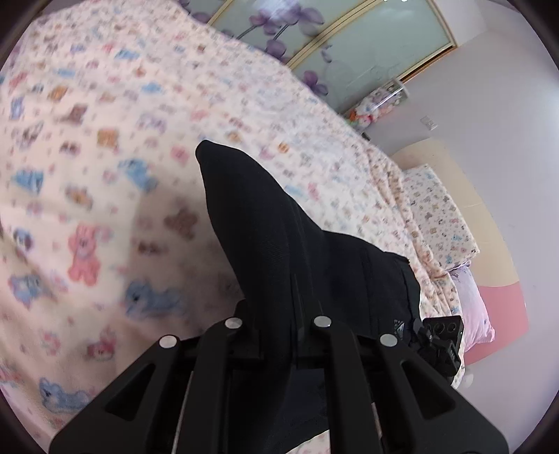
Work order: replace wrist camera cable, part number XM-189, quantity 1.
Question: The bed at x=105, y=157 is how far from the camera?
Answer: 160 mm

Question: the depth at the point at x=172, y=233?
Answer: 188 mm

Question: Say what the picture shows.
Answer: A dark piece of fabric lies across a pale, patterned bed cover, with black gripper parts in the foreground and a pale room behind.

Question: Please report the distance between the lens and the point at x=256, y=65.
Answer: 708 mm

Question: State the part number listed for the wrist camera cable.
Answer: XM-189

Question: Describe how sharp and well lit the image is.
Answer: The image is fairly clear and evenly lit, with a slight softness and wide-angle distortion.

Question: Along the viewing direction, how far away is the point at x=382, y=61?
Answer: 1442 mm

